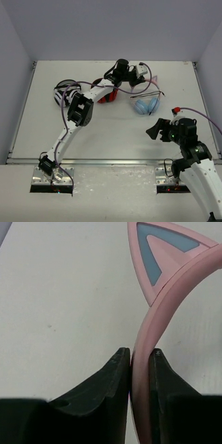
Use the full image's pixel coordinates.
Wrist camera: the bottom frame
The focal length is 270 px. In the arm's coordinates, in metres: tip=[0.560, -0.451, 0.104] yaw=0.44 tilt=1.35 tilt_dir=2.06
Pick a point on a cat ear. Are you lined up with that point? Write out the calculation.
Cat ear: pixel (162, 248)
Where the gripper would land, going straight down: (166, 388)
Error right in the image ≈ 0.019 m
Error up in the image ≈ 0.050 m
Image right, in the arm's axes = (cos(yaw), sin(yaw)) = (cos(0.44), sin(0.44)) = (0.905, 0.426)
Image up, in the arm's axes = (-sin(yaw), cos(yaw)) = (-0.426, 0.905)
Move = error right * image right + error up * image up = 0.019 * (0.905, 0.426) + 0.050 * (-0.426, 0.905) = (-0.004, 0.053) m
Goal = tip + move = (0.560, -0.451) + (-0.004, 0.053) = (0.556, -0.398) m
Distance to move = sqrt((-0.004)^2 + 0.053^2) = 0.053 m
Lined up (within 0.02 m)? 0.053 >= 0.02, so no
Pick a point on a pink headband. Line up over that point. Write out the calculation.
Pink headband: pixel (202, 271)
Where the gripper would land, going straight down: (166, 388)
Error right in the image ≈ 0.039 m
Error up in the image ≈ 0.038 m
Image right, in the arm's axes = (cos(yaw), sin(yaw)) = (cos(0.44), sin(0.44)) = (0.905, 0.426)
Image up, in the arm's axes = (-sin(yaw), cos(yaw)) = (-0.426, 0.905)
Move = error right * image right + error up * image up = 0.039 * (0.905, 0.426) + 0.038 * (-0.426, 0.905) = (0.019, 0.051) m
Goal = tip + move = (0.560, -0.451) + (0.019, 0.051) = (0.579, -0.400) m
Distance to move = sqrt(0.019^2 + 0.051^2) = 0.054 m
Lined up before moving (within 0.02 m)? 0.054 >= 0.02, so no
